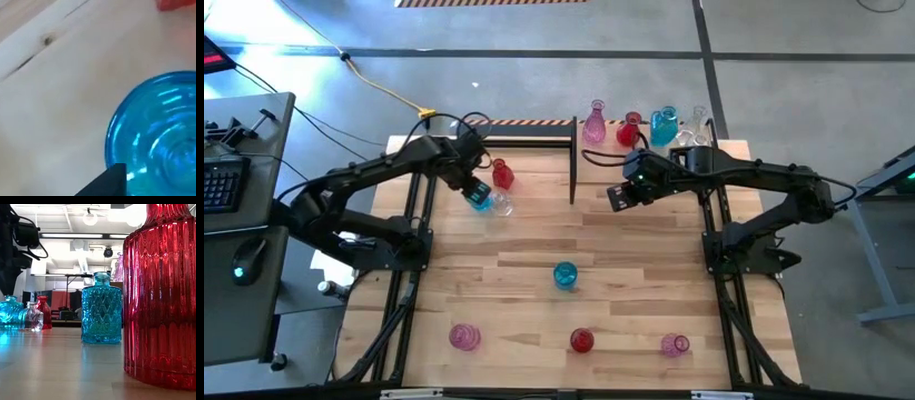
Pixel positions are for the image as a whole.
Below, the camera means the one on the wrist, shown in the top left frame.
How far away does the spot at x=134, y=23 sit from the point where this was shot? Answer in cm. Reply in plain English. Relative to the camera, the spot at x=134, y=23 sits at a depth of 20.2 cm.
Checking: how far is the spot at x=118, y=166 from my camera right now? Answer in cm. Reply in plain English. The camera sees the spot at x=118, y=166 at a depth of 9.9 cm.
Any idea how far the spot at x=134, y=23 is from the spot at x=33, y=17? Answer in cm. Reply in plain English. The straight-line distance between the spot at x=134, y=23 and the spot at x=33, y=17 is 6.7 cm.
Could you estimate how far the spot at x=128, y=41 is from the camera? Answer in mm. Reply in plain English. The camera is separated from the spot at x=128, y=41 by 203 mm.
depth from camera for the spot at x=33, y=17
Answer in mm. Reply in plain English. The spot at x=33, y=17 appears at a camera distance of 212 mm.
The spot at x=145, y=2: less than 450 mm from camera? Yes
